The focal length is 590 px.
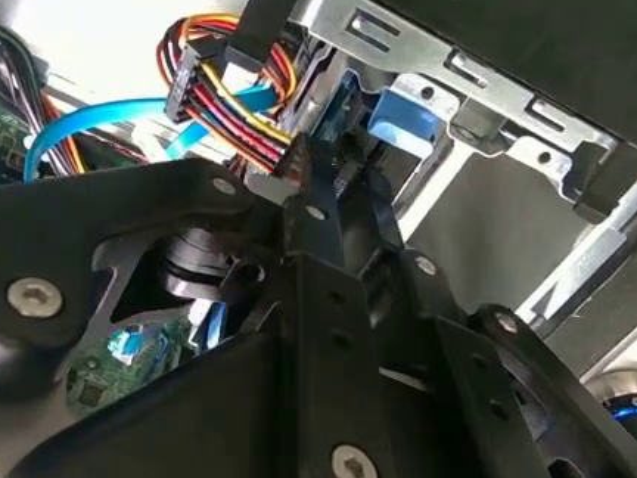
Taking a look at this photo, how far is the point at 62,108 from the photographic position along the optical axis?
0.963ft

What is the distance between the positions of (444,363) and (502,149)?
7.7 centimetres

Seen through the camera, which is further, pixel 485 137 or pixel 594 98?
pixel 485 137

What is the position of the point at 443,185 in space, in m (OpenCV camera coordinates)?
(0.034, -0.015, 0.160)

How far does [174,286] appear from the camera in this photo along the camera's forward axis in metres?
0.105

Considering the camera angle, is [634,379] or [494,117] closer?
[494,117]

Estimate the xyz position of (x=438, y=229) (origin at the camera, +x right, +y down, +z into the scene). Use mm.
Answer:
(58, -5, 289)

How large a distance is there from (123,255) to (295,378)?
0.115 feet

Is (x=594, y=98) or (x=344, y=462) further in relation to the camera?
(x=594, y=98)

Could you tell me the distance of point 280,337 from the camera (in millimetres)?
87

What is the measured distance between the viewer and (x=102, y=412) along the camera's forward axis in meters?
0.065

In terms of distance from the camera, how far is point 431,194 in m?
0.161

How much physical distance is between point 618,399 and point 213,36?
1.243 feet

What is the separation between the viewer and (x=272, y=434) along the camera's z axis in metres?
0.072

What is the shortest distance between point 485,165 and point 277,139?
0.460 ft

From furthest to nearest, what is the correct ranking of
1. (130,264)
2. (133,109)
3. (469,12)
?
(133,109)
(469,12)
(130,264)

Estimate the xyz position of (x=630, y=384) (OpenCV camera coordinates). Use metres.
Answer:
(0.213, 0.099, 0.409)

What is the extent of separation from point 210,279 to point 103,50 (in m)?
0.229

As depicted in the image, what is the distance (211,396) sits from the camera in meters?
0.073

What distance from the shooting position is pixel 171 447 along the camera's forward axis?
0.064m

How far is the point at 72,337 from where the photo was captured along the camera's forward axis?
0.221 feet

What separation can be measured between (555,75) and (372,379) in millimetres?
81

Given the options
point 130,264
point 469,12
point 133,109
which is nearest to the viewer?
point 130,264
